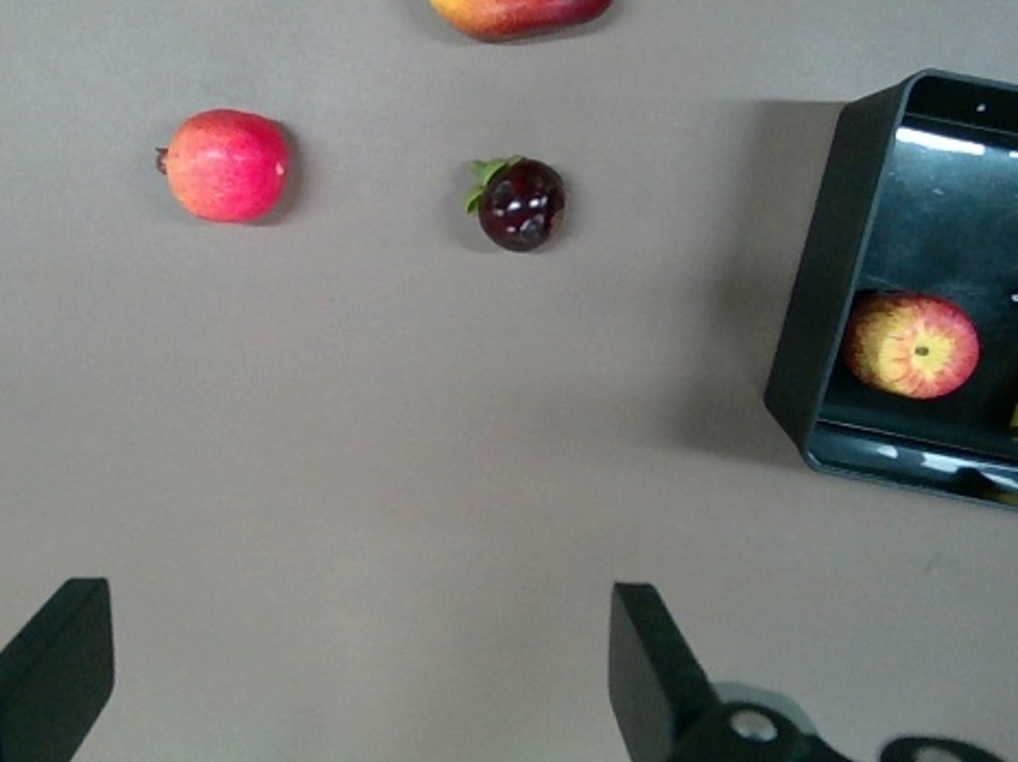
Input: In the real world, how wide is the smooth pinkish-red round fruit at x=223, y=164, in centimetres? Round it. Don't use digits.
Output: eight centimetres
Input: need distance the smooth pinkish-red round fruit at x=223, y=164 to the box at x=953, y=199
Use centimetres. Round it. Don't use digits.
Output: fifty centimetres
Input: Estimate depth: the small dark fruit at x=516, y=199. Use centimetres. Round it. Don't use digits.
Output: fifty-five centimetres
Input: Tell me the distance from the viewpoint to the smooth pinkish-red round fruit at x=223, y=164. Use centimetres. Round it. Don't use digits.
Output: fifty-five centimetres
